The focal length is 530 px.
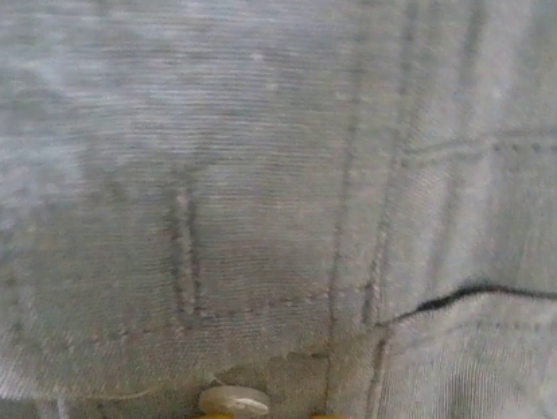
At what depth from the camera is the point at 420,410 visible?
0.104m

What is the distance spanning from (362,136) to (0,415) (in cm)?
7.0

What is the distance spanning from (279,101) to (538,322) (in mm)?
65

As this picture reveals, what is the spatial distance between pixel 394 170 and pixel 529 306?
0.134ft

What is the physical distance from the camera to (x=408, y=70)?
76mm

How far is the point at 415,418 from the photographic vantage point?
10.4 cm

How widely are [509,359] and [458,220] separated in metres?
0.035

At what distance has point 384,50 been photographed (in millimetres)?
74

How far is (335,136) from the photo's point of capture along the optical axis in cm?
7.7

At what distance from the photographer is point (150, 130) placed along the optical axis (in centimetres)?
7.0

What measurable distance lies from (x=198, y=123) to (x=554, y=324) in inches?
2.97

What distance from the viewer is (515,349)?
10.0cm

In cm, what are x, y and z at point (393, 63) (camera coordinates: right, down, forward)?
(1.6, -2.0, 7.5)

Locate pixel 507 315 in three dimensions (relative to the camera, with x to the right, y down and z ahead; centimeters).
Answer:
(4.3, 2.0, 9.9)

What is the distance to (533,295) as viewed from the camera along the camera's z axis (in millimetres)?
96

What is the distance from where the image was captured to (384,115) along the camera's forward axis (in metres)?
0.076

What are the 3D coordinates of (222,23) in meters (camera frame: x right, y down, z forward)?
(-0.008, -0.025, 0.073)

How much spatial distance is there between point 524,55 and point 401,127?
23mm
